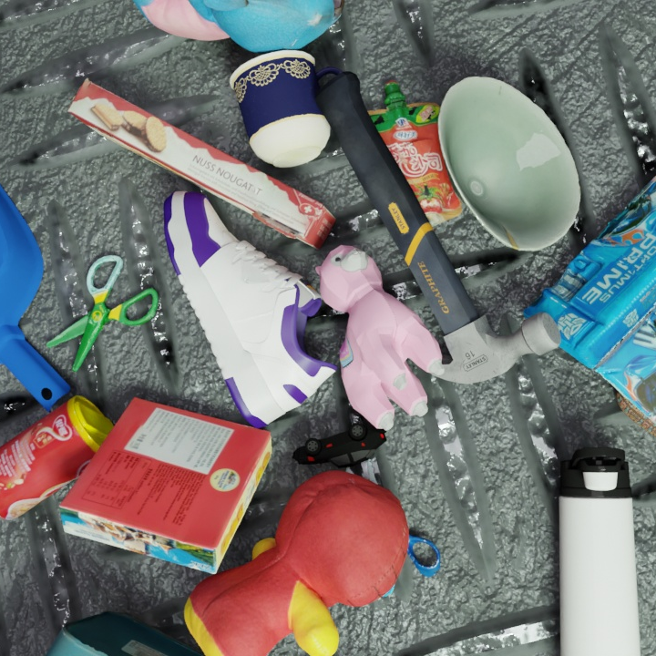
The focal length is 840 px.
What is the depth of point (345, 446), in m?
0.772
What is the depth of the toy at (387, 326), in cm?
76.8
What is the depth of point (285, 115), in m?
0.775
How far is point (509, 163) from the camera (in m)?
0.756
